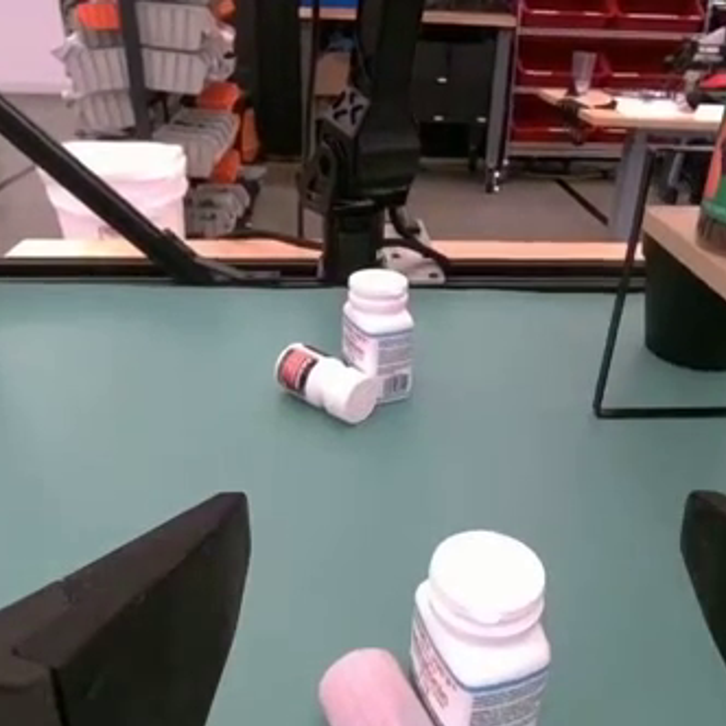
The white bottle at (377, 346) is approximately 4.6 cm in width.
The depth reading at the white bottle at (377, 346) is 46.2 cm.
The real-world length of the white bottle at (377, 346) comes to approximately 7.1 cm.
